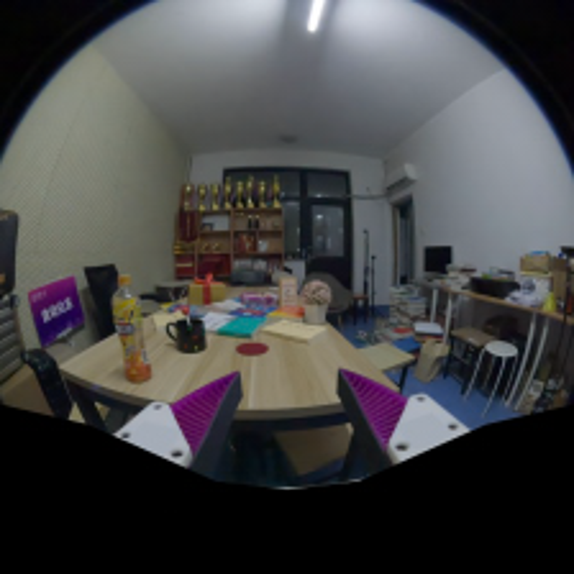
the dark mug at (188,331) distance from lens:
1.8 feet
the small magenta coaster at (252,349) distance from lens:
2.0 feet
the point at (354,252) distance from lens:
12.9 feet
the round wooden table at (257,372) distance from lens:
1.5 feet
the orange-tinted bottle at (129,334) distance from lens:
1.1 feet
